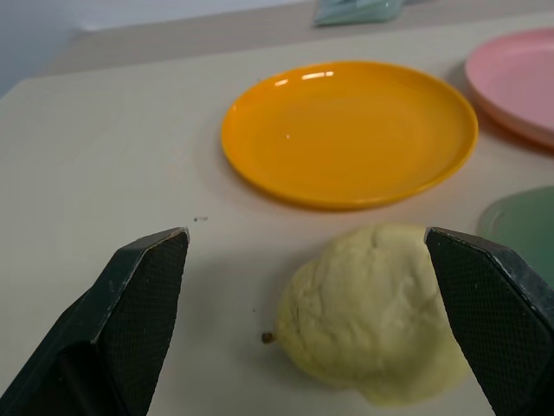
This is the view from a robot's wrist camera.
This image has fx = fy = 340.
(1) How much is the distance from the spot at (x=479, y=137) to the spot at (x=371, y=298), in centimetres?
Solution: 21 centimetres.
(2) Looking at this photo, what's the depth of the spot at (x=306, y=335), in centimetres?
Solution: 13 centimetres.
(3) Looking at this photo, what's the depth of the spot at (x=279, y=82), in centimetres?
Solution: 33 centimetres.
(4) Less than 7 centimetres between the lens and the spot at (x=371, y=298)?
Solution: Nope.
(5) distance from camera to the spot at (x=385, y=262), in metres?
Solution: 0.12 metres.
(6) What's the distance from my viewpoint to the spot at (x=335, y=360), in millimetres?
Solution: 119 millimetres.
